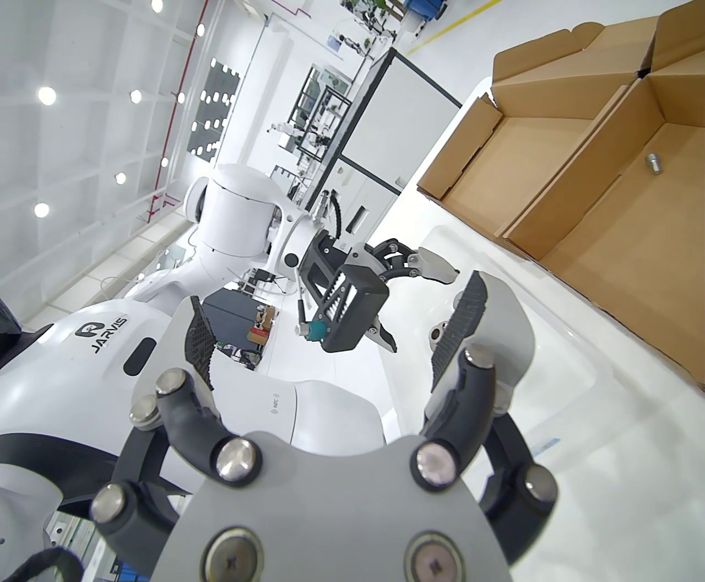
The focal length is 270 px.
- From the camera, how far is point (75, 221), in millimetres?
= 4549
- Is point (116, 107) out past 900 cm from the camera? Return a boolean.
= false
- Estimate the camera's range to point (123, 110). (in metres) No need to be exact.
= 4.41
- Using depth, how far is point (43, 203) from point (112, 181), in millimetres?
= 1310
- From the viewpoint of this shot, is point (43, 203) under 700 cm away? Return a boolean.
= true
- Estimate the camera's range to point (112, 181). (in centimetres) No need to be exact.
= 491
